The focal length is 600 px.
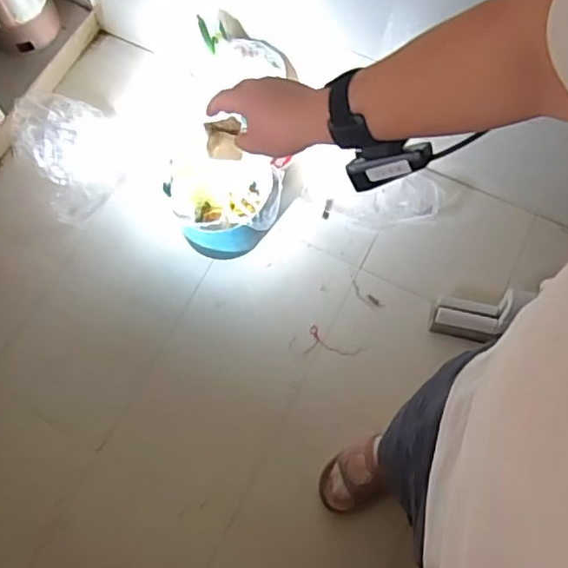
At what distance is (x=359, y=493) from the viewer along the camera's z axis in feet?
3.894

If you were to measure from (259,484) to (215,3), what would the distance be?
3.475ft

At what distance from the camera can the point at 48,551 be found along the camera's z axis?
1160 mm

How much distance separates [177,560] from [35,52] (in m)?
1.208

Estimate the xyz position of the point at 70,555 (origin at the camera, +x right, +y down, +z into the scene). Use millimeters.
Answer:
(-410, 521, 1163)

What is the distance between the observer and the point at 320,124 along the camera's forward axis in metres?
0.498

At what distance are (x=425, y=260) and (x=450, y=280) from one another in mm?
69

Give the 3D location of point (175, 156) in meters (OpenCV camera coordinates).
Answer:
(-0.231, -0.269, 1.259)

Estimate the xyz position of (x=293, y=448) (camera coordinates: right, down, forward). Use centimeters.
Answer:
(1.8, 33.0, 122.2)

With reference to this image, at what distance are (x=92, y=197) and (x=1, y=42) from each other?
1.432ft

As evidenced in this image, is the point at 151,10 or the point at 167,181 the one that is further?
the point at 151,10

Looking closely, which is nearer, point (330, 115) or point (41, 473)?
point (330, 115)

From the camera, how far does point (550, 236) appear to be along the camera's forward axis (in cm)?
137.6

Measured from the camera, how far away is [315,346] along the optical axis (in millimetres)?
1323

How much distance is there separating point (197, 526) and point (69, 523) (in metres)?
0.250

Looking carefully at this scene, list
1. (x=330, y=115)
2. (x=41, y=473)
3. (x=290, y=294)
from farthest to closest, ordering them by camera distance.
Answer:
(x=290, y=294) → (x=41, y=473) → (x=330, y=115)

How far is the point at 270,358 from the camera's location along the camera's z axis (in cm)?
131.6

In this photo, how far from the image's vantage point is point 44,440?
1213mm

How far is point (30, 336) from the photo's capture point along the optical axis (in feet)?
4.119

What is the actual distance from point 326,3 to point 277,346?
0.805 meters

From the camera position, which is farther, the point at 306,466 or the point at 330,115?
the point at 306,466

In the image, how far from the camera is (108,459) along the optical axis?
1216mm

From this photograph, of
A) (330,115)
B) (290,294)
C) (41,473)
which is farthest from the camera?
(290,294)
